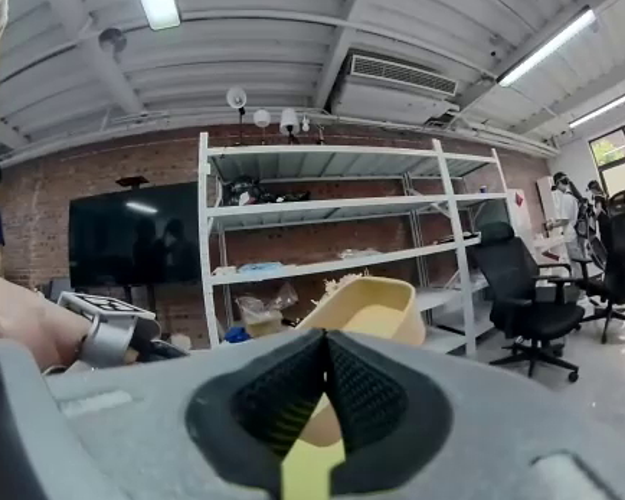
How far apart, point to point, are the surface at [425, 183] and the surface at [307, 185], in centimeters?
About 156.8 cm apart.
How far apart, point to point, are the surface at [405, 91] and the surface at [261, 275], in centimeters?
About 237.8 cm apart.
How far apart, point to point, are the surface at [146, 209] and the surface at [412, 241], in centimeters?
About 268.8 cm apart.
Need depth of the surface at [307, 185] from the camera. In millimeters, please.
Approximately 2230 mm.
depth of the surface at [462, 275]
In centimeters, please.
174.6 cm.
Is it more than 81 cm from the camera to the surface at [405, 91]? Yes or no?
yes
